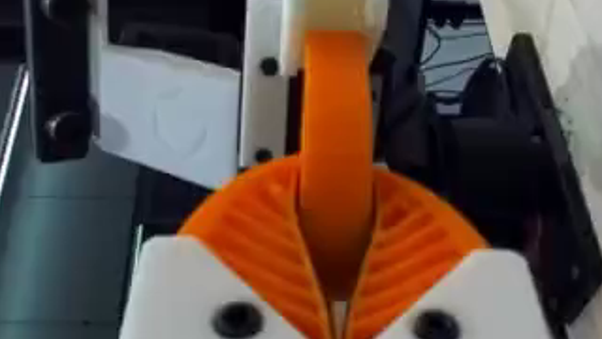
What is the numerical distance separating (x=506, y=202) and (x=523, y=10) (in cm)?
16.0

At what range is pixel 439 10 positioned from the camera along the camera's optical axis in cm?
112.1

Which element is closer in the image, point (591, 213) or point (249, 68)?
point (249, 68)

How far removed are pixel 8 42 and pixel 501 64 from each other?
3.113 metres

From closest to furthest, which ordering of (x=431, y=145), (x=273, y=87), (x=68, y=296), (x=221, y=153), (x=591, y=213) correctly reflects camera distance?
1. (x=273, y=87)
2. (x=221, y=153)
3. (x=591, y=213)
4. (x=431, y=145)
5. (x=68, y=296)

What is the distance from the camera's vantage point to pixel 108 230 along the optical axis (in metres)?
3.254

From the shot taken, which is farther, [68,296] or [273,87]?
[68,296]

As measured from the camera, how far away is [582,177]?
0.408 meters

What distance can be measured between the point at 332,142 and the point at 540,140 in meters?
0.317

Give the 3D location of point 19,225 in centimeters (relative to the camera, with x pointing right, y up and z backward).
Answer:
(-128.8, -25.2, -321.6)

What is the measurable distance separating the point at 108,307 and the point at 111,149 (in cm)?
289.7

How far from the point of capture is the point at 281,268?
0.134m

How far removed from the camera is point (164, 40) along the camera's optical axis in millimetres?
368

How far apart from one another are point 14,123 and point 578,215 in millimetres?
3263

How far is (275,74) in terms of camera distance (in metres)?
0.292

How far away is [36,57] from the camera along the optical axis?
1.111 feet

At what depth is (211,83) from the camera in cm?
32.4

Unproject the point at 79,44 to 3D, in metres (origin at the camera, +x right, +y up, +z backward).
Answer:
(-0.110, 0.062, -0.342)

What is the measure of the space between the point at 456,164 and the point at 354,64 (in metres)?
0.271

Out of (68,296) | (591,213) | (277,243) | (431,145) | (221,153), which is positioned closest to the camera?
(277,243)

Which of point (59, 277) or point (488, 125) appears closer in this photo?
point (488, 125)

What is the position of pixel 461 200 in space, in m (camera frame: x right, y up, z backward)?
(0.101, -0.019, -0.430)

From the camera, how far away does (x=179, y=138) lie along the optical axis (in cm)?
33.6
